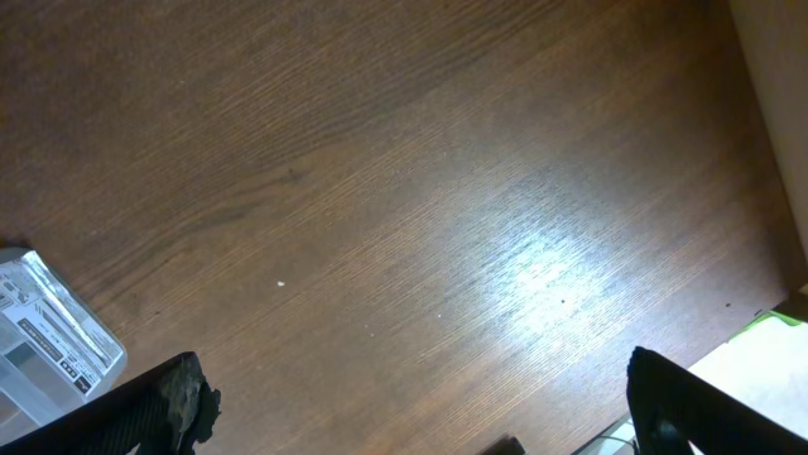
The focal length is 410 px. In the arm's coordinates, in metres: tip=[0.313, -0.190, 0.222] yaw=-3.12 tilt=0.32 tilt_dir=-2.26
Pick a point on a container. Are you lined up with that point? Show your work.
Container: pixel (63, 354)
Going straight down, the gripper lands at: (339, 215)
Gap right in the image ~ -0.169 m
Gap up in the image ~ -0.069 m
Image right, in the arm's axes = (cos(yaw), sin(yaw)) = (cos(-3.12), sin(-3.12)) = (-1.000, -0.022)
Image up, in the arm's axes = (-sin(yaw), cos(yaw)) = (0.022, -1.000)
Move = gap right * image right + gap up * image up = -0.169 * (-1.000, -0.022) + (-0.069) * (0.022, -1.000) = (0.167, 0.073) m
New position = tip + move = (0.313, -0.190) + (0.167, 0.073) = (0.480, -0.117) m
Distance to move = sqrt(0.167**2 + 0.073**2) = 0.182 m
Lined up (within 0.02 m)? 0.182 >= 0.02, so no
